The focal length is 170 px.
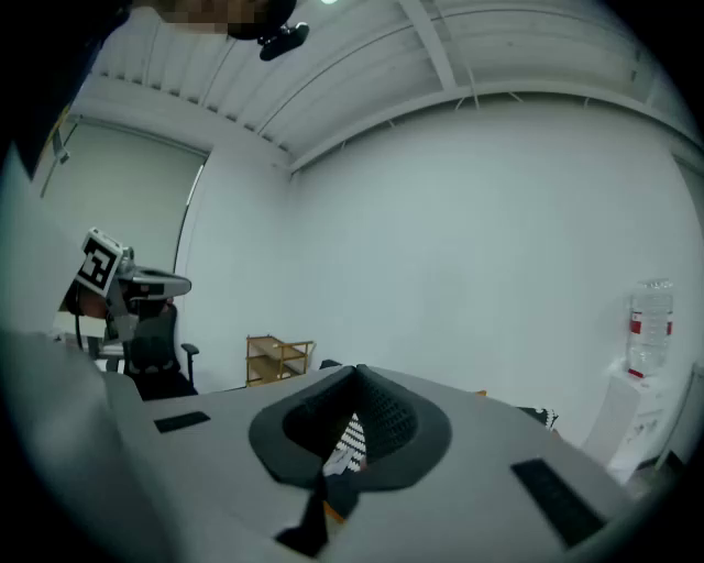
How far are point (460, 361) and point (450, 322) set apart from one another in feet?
0.77

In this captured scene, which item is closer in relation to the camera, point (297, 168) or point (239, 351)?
point (239, 351)

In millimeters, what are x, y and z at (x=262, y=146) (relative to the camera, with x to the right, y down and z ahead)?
(-1227, -1784, 1709)

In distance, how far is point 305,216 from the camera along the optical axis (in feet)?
6.05

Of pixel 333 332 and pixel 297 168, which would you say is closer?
pixel 333 332

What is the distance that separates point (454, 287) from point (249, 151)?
2648 mm

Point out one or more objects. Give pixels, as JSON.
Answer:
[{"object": "bottle", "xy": [648, 327]}]

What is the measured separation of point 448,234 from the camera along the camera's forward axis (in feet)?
3.17

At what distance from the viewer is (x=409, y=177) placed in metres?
1.16

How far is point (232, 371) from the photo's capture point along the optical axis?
149.3 centimetres

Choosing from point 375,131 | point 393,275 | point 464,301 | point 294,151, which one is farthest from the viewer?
point 294,151

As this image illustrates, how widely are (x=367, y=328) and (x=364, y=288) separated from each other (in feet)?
0.97

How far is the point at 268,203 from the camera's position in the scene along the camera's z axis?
1854mm

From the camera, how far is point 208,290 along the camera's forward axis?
1392 millimetres

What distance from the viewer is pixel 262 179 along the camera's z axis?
176.7 cm

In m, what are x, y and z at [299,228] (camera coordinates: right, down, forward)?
(-0.646, -0.620, 1.872)

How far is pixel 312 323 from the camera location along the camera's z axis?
5.072 ft

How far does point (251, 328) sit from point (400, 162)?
224.8 centimetres
